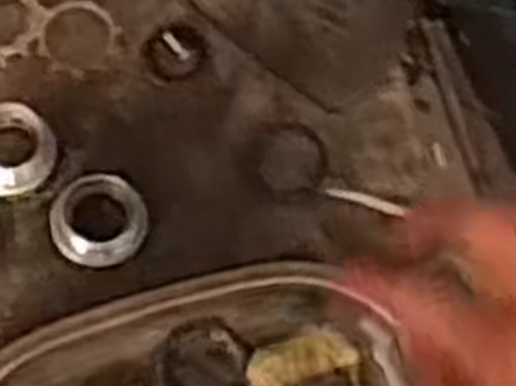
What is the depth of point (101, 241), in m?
0.579
